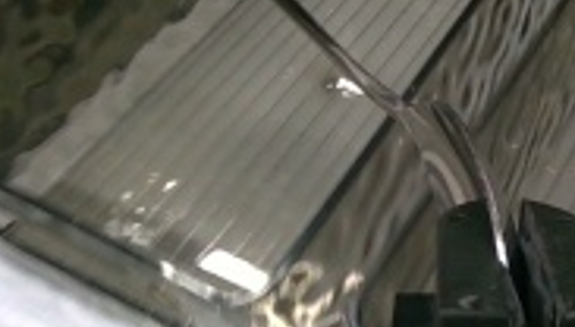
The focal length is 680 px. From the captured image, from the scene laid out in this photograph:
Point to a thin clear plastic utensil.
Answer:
(400, 111)

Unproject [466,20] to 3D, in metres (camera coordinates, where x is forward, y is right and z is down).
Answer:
(0.202, 0.054, -0.043)

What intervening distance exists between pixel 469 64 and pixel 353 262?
0.248ft

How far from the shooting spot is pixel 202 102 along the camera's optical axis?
31.4 centimetres

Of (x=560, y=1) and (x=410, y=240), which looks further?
(x=560, y=1)

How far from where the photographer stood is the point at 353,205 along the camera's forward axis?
17.7cm

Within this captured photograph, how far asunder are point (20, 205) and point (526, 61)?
0.463 ft

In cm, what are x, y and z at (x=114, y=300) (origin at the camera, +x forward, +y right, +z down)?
(21.9, -5.1, 4.2)

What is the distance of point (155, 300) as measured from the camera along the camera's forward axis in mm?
202

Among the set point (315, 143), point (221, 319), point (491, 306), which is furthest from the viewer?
point (315, 143)

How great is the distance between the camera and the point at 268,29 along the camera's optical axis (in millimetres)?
337

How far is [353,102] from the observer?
0.963 feet

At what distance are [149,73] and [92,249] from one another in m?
0.157

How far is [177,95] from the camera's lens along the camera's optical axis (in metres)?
0.320

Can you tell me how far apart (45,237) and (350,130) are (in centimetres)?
11.9

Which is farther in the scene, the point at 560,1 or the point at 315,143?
the point at 315,143

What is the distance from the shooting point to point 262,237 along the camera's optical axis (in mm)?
260

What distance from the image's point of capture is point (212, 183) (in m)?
0.282
